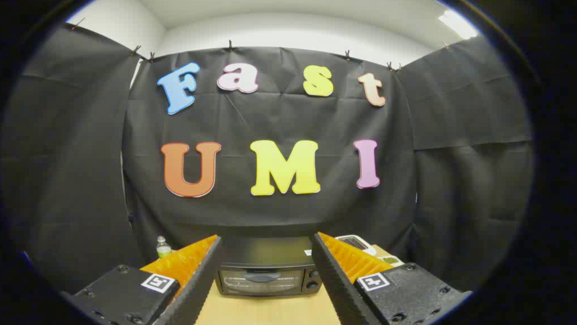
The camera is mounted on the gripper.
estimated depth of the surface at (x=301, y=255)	50.9 cm
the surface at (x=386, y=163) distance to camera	101.5 cm
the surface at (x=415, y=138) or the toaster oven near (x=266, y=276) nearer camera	The toaster oven near (x=266, y=276)
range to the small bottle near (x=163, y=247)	48.5 cm
